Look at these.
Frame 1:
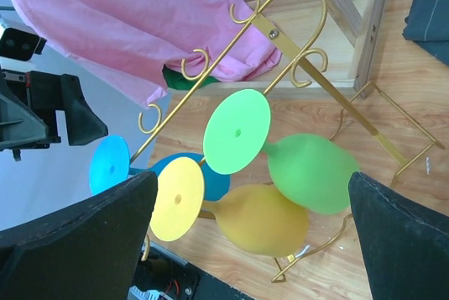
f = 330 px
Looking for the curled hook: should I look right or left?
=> right
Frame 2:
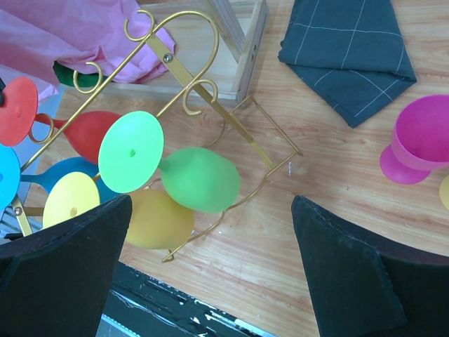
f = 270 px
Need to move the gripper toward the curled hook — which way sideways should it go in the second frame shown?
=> left
